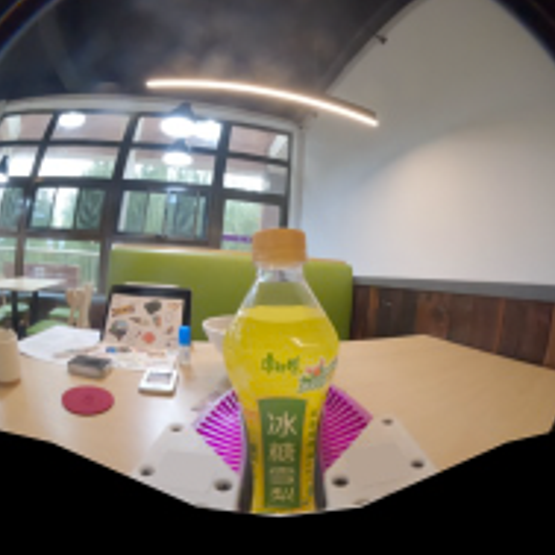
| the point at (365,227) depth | 5.8 feet. |
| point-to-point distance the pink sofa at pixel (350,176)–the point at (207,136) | No pink sofa in view. |
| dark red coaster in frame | Yes. |
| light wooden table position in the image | (450,383) |
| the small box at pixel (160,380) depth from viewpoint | 1.3 feet. |
